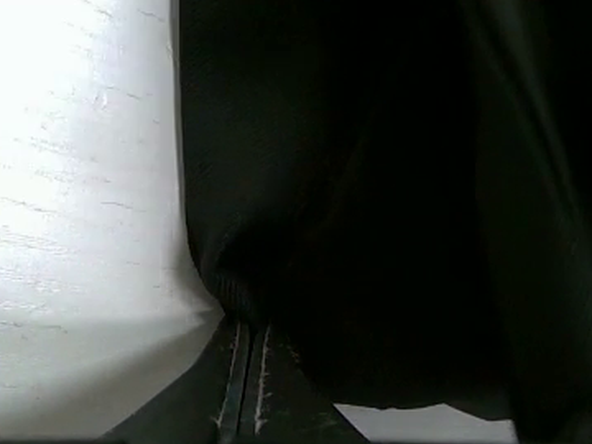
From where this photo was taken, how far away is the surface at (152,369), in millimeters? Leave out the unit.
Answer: 133
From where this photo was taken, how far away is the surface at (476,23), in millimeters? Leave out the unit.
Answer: 136
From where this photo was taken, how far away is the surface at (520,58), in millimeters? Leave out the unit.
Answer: 143
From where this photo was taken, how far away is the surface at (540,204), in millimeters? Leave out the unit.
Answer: 139
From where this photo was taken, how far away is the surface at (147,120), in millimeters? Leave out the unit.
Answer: 128
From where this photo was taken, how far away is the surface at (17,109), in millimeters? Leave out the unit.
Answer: 111
